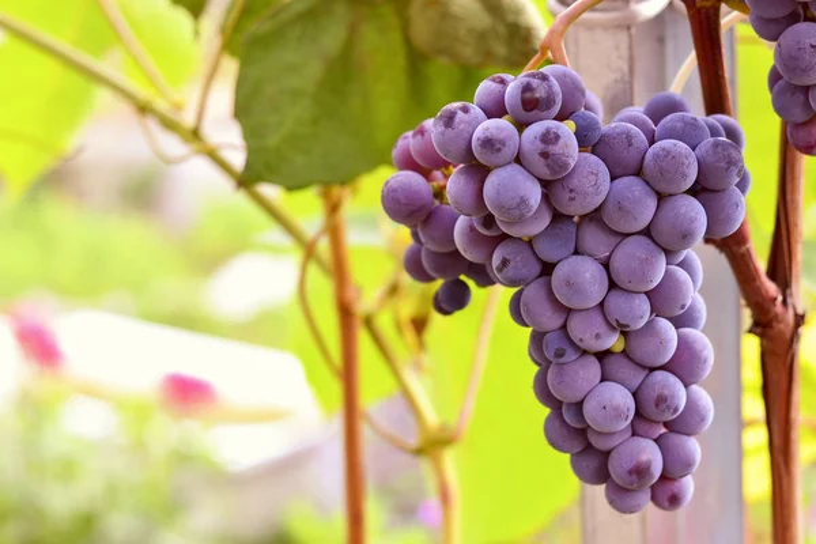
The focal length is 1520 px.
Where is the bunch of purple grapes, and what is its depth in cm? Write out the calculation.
Position in the image: (586, 257)
Edge pixels: (501, 74), (688, 498)
Size in pixels = √((688 - 501)² + (498 - 74)²) = 463 px
True size ≈ 12.3 cm
Distance = focal length · true size / size in pixels = 1520 · 12.3 / 463 = 40.4 cm
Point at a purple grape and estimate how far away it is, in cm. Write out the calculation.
Position in the image: (581, 187)
Edge pixels: (555, 208), (604, 165)
Size in pixels = √((604 - 555)² + (208 - 165)²) = 65 px
True size ≈ 1.7 cm
Distance = focal length · true size / size in pixels = 1520 · 1.7 / 65 = 39.8 cm
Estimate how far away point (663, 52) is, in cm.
48.3
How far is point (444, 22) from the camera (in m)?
0.505
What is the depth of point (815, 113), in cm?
41.1
